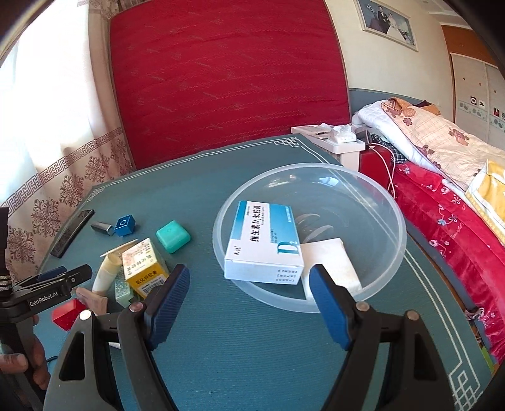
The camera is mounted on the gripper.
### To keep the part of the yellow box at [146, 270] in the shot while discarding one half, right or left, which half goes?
right

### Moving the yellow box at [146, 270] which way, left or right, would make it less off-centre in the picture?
right

